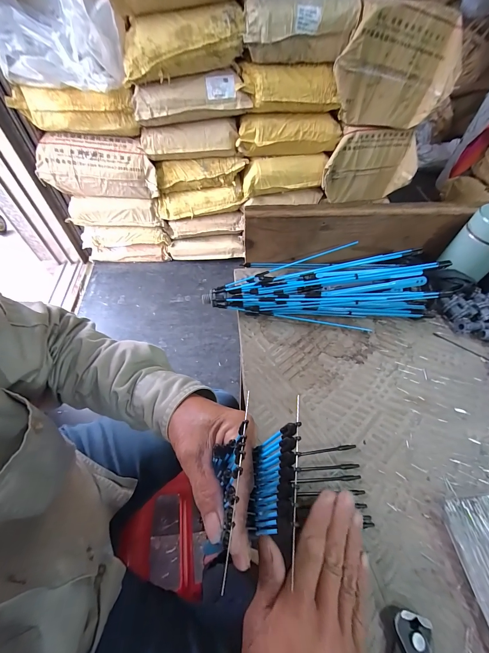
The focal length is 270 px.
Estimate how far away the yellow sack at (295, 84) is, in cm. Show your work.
Opposite edges: (238, 87), (336, 87)
Actual span ~ 37.1 cm
Apparent span = 336 - 238 = 98 px
Distance = focal length * actual span / apparent span = 270 * 37.1 / 98 = 102.2 cm
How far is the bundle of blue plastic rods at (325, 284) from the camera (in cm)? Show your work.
Opposite edges: (212, 289), (423, 317)
Actual span ~ 29.8 cm
Apparent span = sqrt((423 - 212)**2 + (317 - 289)**2) = 213 px
Distance = focal length * actual span / apparent span = 270 * 29.8 / 213 = 37.8 cm
